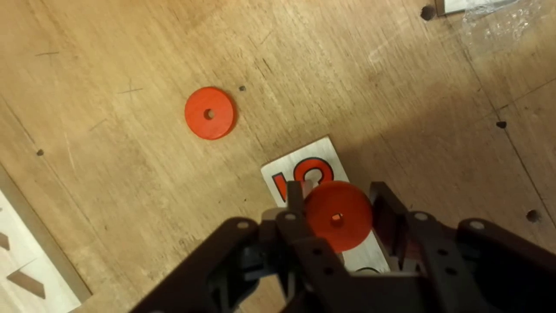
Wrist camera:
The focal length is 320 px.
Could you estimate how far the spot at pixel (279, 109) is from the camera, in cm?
22.8 centimetres.
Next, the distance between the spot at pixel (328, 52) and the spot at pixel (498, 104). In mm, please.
119 millimetres.
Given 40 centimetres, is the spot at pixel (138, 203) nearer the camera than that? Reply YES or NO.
YES.
